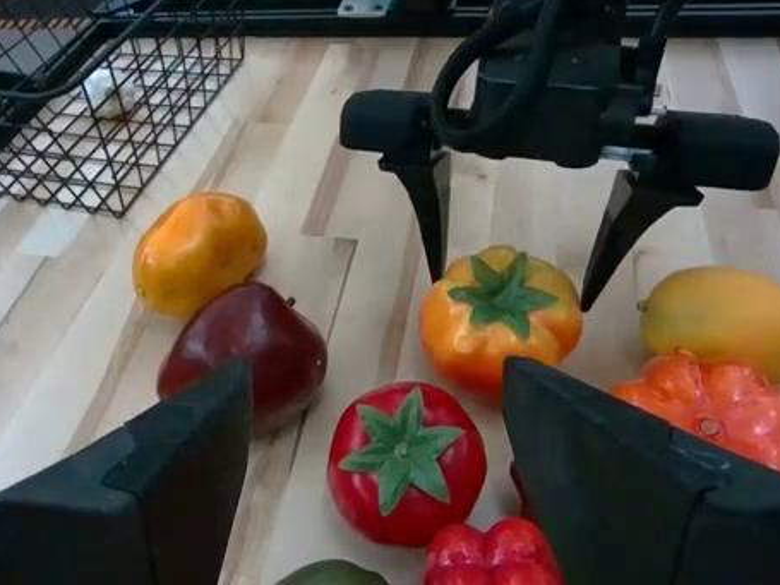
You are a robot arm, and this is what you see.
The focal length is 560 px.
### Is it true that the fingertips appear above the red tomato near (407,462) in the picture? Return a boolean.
True.

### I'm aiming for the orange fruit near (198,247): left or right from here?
Left, as far as I can tell.

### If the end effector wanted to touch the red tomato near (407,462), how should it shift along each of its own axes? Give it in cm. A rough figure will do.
In the end effector's own frame, reaching the red tomato near (407,462) takes a move of 2 cm to the right, 9 cm down and 9 cm forward.

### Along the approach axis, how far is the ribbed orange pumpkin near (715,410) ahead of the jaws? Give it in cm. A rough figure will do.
About 9 cm.

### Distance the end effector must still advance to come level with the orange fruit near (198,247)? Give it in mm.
Estimated 212 mm.

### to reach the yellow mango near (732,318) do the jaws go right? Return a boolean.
true

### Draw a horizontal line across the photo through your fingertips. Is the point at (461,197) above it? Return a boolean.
True.

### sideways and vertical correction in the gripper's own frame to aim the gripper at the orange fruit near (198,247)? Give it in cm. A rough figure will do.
To line the gripper up with the orange fruit near (198,247) in its own frame, it should move 9 cm to the left and 4 cm down.

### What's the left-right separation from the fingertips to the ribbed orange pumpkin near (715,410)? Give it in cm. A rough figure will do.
That's 14 cm to the right.

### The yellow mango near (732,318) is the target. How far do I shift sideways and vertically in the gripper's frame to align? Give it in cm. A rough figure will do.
Go 18 cm to the right and 5 cm down.

